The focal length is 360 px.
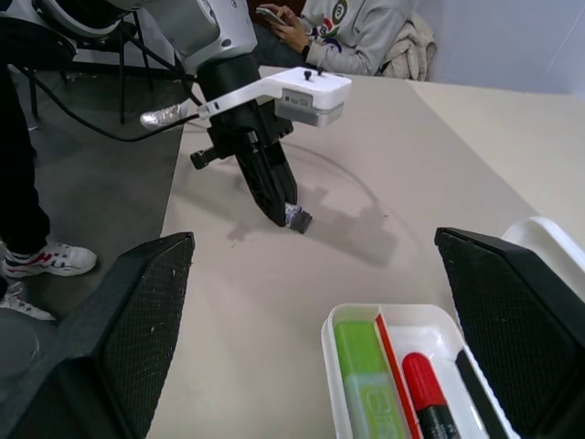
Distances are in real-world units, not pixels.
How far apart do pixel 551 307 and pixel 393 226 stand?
0.281 m

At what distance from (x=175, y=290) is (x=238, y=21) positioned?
234mm

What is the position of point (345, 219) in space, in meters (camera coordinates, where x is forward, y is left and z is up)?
(0.335, -0.054, -0.001)

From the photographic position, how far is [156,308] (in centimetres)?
7.5

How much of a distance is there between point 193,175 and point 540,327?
1.089 ft

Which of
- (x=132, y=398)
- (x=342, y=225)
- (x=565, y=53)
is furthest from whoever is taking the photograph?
(x=565, y=53)

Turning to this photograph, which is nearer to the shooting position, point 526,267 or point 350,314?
point 526,267

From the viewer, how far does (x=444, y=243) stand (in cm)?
10.0

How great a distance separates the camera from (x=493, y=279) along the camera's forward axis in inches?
3.00

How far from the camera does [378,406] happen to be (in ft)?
0.628

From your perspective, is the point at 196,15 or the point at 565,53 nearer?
the point at 196,15

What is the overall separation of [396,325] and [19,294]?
3.727 ft

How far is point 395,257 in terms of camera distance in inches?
12.00

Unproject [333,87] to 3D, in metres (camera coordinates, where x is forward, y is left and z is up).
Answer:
(0.240, -0.030, 0.088)

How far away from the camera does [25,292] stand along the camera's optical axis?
41.21 inches

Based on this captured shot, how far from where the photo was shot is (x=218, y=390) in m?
0.203

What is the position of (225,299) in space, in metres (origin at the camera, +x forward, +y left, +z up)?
(0.249, 0.043, -0.056)

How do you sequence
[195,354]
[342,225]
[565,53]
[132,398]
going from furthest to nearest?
1. [565,53]
2. [342,225]
3. [195,354]
4. [132,398]

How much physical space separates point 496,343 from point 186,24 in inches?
10.30

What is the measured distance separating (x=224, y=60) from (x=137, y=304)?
0.779ft

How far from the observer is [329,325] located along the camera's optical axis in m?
0.217

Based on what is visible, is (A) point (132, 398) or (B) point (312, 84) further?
(B) point (312, 84)

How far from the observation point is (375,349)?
0.216m
